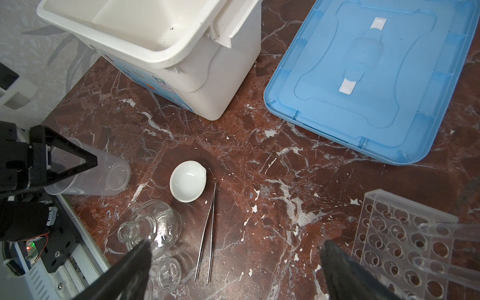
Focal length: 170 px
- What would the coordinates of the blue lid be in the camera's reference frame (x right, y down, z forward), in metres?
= [0.220, -0.112, 0.285]
